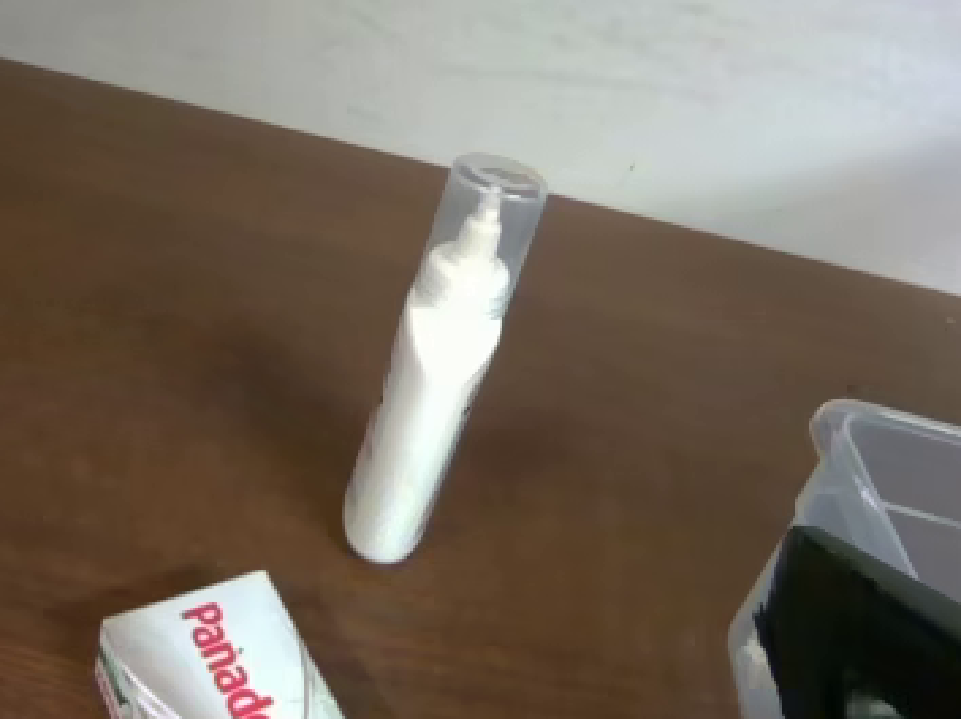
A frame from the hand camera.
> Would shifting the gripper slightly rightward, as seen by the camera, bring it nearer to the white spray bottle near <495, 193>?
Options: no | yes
yes
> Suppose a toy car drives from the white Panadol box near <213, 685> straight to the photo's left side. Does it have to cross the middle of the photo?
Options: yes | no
no
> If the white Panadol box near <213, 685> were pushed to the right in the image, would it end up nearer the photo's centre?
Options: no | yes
yes
